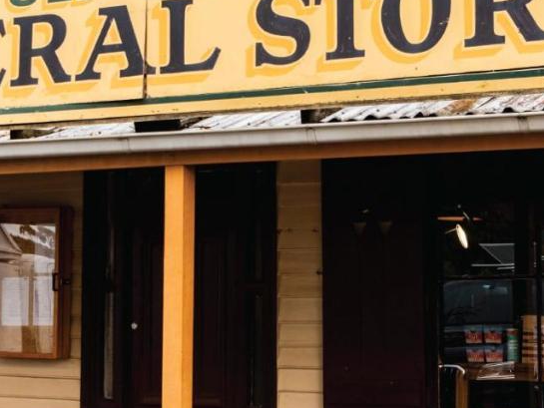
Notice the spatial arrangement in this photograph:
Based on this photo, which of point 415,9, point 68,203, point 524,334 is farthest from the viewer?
point 68,203

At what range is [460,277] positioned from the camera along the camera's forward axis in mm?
8311

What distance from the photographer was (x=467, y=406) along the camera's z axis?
8272mm

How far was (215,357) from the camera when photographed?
29.4ft

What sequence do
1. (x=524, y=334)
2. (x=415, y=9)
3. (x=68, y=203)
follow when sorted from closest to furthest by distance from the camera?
(x=415, y=9) → (x=524, y=334) → (x=68, y=203)

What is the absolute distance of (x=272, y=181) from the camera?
8.89 meters

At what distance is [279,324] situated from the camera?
8759 mm

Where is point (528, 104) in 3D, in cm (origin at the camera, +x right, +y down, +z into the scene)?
(122, -47, 686)

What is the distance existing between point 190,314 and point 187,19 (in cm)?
146

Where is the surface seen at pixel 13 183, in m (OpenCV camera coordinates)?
(-1.76, -0.14, 9.81)

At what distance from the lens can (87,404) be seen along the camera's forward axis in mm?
9338

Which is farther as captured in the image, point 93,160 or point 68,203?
point 68,203

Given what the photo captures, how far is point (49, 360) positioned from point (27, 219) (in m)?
0.96

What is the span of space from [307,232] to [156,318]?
4.09ft

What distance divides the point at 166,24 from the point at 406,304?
224cm

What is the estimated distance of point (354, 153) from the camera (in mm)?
6579

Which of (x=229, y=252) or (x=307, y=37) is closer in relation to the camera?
(x=307, y=37)

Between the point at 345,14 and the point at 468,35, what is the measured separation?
2.07 feet

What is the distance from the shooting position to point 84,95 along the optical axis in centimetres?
739

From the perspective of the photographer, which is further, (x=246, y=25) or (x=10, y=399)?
(x=10, y=399)

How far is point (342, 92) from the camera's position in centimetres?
669

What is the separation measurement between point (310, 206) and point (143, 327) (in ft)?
4.73

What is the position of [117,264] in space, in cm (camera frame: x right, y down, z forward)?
(-101, 40, 942)
